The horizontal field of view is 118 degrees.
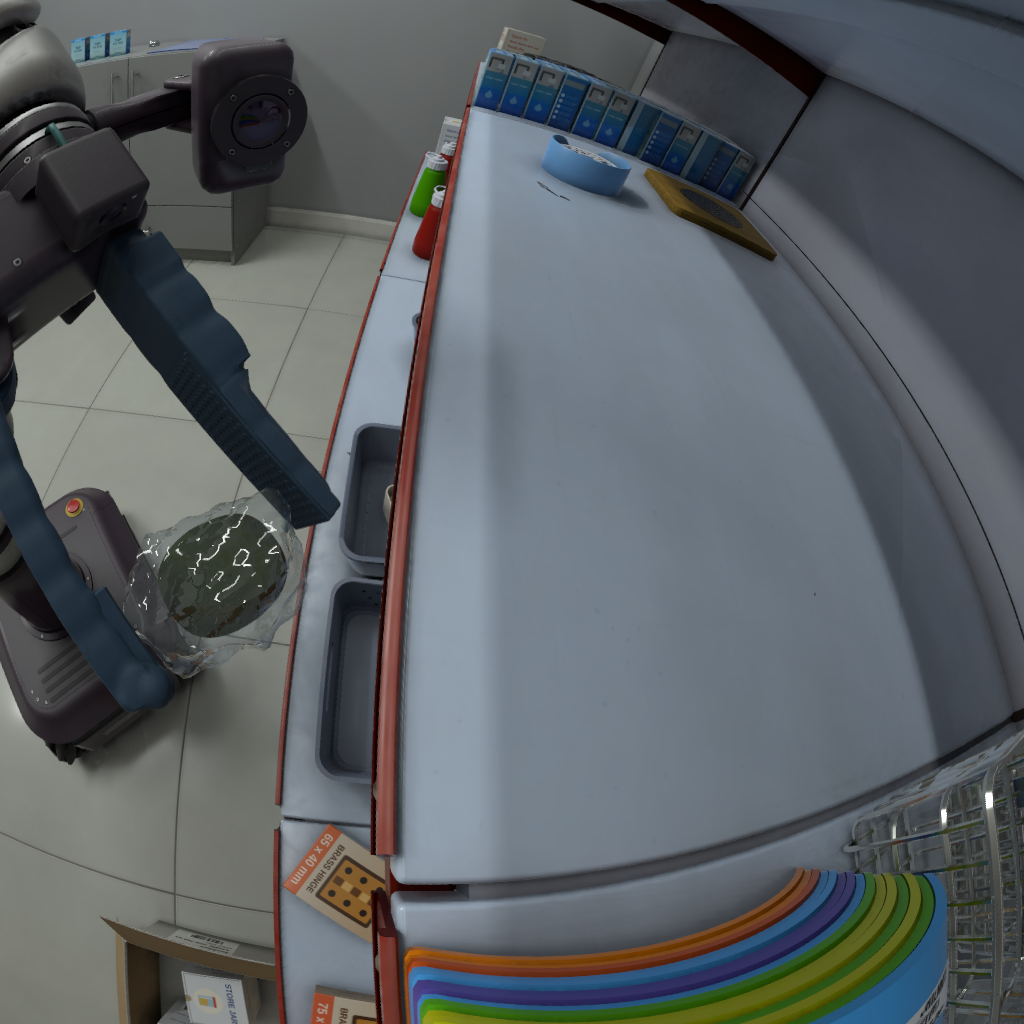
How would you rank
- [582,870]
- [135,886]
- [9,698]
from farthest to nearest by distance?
[9,698], [135,886], [582,870]

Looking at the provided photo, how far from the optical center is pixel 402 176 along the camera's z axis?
1.755 metres

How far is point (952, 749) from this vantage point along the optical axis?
8.53 inches

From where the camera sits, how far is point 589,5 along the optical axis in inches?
36.35

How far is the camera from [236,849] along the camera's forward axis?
0.739 meters

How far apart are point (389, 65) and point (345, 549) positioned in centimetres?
195.7

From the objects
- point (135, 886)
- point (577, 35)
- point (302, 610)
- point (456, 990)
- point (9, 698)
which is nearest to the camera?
point (456, 990)

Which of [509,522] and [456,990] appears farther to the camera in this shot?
[509,522]

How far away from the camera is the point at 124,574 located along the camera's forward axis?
2.561 feet

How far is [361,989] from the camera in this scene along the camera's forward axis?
11.98 inches

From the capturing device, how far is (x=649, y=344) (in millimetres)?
322

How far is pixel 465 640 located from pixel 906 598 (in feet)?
1.041

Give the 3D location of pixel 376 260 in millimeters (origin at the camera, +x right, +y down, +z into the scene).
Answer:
(-581, -1078, 1896)

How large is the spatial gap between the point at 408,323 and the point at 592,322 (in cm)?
58.3

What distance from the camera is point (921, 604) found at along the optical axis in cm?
28.0

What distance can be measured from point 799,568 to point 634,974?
22.9 cm

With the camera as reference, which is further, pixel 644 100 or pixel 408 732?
pixel 644 100

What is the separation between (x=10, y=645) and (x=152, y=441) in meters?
0.719

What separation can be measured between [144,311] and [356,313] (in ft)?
5.623

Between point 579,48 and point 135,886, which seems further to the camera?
point 579,48

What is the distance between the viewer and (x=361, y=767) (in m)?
0.432

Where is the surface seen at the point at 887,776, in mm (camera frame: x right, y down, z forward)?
(206, 145, 192)

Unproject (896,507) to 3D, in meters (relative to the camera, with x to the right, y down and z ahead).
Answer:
(0.327, -0.004, 0.336)
